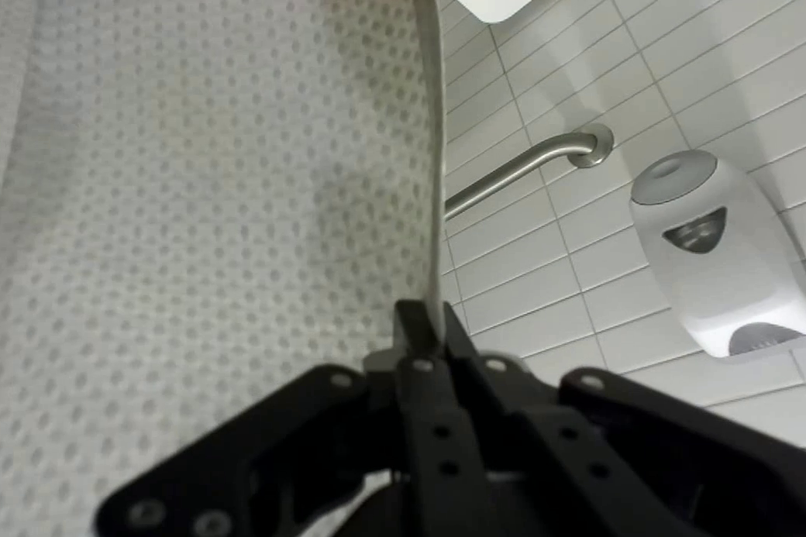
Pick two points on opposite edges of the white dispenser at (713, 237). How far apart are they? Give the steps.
Physical span ≈ 28.5 cm
Opposite edges: (676, 153), (763, 347)
Span in pixels = √((763 − 676)² + (347 − 153)²) = 213 px
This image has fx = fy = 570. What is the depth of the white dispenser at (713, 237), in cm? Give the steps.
Depth = focal length × physical span ÷ span in pixels = 570 × 28.5 ÷ 213 = 76.3 cm
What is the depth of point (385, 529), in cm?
8.3
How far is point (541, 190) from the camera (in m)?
1.104
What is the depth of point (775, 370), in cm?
76.1
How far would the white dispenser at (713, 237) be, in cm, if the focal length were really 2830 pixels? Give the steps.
Depth = focal length × physical span ÷ span in pixels = 2830 × 28.5 ÷ 213 = 378.7 cm
